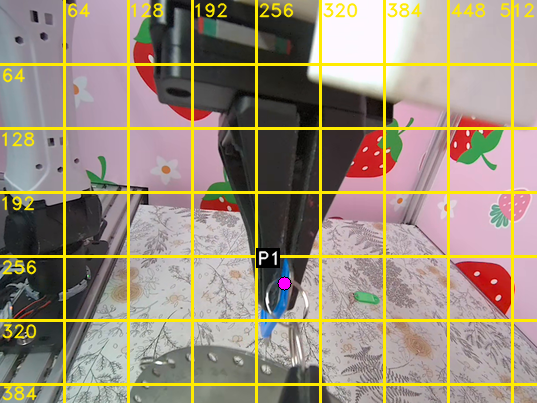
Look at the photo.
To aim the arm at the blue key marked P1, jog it 0.3 inches to the left and 0.3 inches up.
